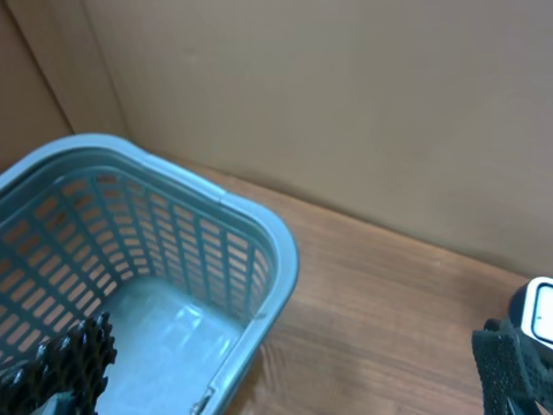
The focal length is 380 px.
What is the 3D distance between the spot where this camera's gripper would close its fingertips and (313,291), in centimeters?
52.7

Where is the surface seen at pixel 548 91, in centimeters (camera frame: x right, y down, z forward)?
(30.7, -13.0, 40.3)

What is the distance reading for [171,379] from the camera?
49.9 centimetres

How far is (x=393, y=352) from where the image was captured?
549mm

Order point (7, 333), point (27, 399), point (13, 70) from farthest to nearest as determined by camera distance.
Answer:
point (13, 70) → point (7, 333) → point (27, 399)

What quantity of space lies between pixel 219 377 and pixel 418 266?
472 millimetres

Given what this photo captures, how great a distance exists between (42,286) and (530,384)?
50.0cm

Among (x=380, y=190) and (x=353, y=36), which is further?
(x=380, y=190)

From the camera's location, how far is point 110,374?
50.3 centimetres

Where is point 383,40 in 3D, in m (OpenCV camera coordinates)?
(0.127, -0.198, 0.438)

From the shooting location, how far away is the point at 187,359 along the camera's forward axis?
516mm

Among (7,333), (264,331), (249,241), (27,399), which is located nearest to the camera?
(27,399)

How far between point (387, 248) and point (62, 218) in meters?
0.50

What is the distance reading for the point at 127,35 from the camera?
592 mm

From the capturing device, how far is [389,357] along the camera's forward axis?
543 millimetres

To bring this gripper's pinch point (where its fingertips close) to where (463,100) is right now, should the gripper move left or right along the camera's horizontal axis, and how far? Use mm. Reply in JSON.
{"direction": "right", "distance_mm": 229}

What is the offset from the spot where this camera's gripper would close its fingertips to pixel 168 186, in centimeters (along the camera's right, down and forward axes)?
(-11.4, -5.6, 29.7)

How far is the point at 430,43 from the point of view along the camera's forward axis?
0.42 m

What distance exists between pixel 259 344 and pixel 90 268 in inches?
12.79

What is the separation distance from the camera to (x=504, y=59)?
1.307 ft

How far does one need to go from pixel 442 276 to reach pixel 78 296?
1.843 ft

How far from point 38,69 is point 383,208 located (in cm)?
57.9

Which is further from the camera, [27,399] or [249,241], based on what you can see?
[249,241]

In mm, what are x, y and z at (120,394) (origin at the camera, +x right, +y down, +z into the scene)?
(-201, 242, 488)

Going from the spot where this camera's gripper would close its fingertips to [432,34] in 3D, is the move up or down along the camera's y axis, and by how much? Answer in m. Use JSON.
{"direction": "up", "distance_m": 0.229}

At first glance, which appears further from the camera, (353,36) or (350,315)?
(350,315)

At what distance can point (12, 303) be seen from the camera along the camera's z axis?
421 mm
